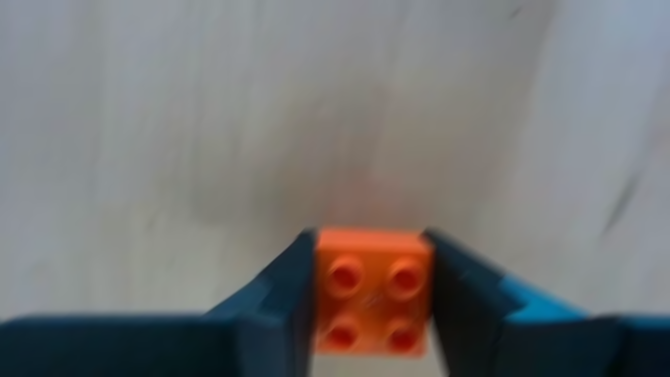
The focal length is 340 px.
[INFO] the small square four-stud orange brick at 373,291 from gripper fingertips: 2.2 centimetres
